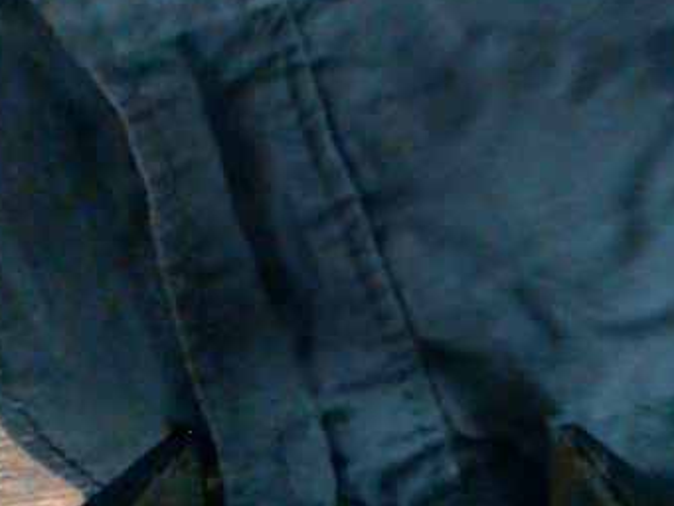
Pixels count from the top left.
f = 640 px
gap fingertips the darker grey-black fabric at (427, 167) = 0.04 m
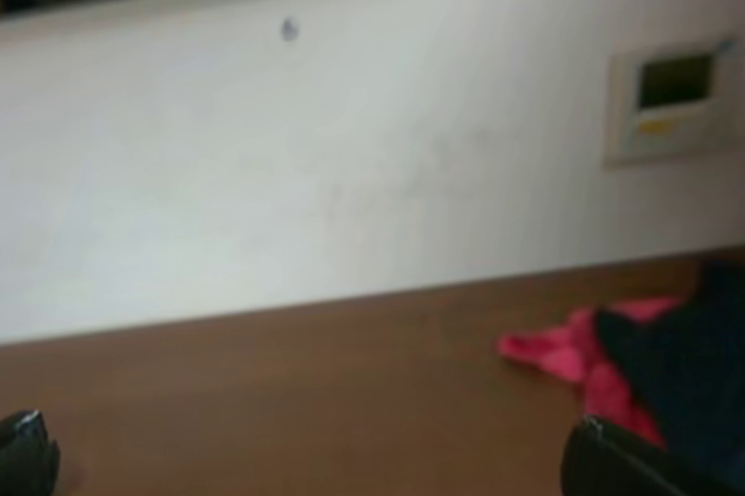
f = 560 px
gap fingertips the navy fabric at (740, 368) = 0.45 m
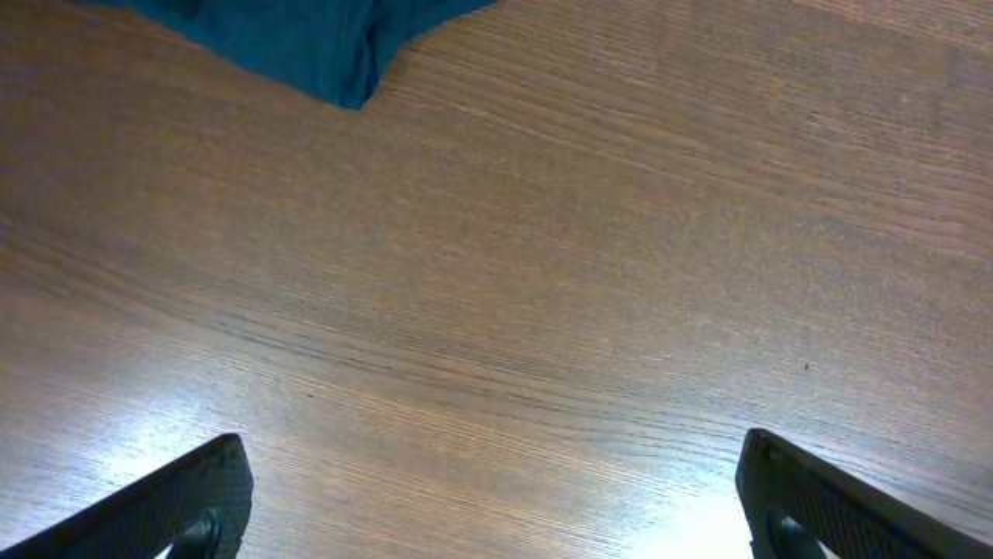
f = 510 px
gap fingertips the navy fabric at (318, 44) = 0.23 m
